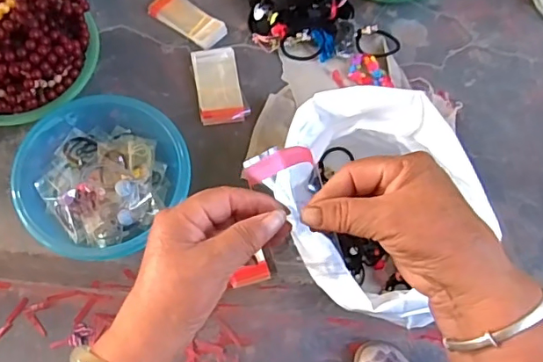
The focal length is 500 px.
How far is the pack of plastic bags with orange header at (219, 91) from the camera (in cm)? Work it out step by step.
Edge pixels: (213, 49), (225, 123)
True size ~ 11.5 cm
Size in the image = sqrt((225 - 213)**2 + (123 - 49)**2) = 75 px
Distance = focal length * true size / size in the image = 500 * 11.5 / 75 = 76.7 cm
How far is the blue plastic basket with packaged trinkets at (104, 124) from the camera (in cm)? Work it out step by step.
Edge pixels: (10, 177), (192, 177)
True size ~ 24.8 cm
Size in the image = 192 - 10 = 182 px
Distance = focal length * true size / size in the image = 500 * 24.8 / 182 = 68.1 cm
